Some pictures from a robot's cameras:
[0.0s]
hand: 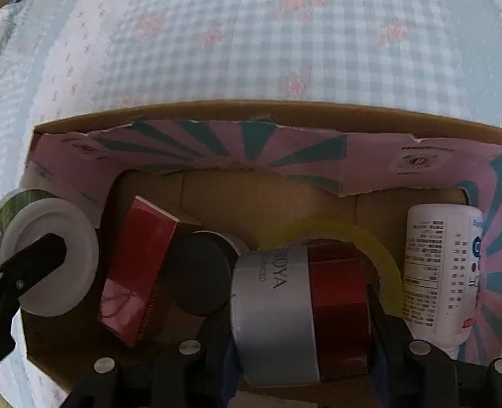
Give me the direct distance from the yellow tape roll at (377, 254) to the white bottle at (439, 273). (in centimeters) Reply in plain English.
I'd say 3.7 cm.
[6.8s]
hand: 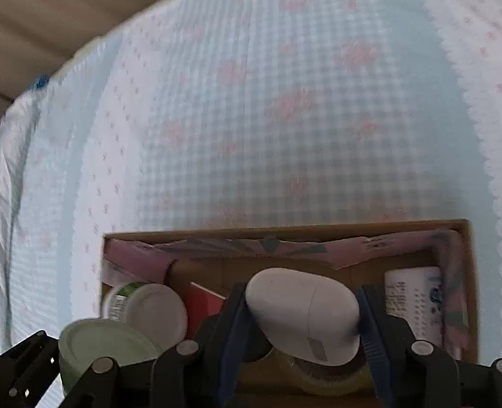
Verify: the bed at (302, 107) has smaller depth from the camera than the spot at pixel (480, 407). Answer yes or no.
no
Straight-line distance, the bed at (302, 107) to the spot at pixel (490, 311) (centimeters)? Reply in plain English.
approx 29.0 cm
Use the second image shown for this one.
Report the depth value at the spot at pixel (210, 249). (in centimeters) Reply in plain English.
The depth is 25.6 cm.
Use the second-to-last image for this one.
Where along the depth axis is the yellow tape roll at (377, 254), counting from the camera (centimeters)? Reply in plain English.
Close to 15.1 cm.
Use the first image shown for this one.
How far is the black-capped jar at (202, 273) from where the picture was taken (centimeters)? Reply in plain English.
Roughly 17.1 cm.
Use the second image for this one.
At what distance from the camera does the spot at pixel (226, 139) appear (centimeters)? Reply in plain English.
34.6 cm.
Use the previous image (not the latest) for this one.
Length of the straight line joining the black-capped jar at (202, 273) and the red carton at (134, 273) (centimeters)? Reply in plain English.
5.4 cm
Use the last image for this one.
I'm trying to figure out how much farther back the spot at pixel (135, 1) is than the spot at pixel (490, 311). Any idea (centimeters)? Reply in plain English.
40.3 cm, approximately.
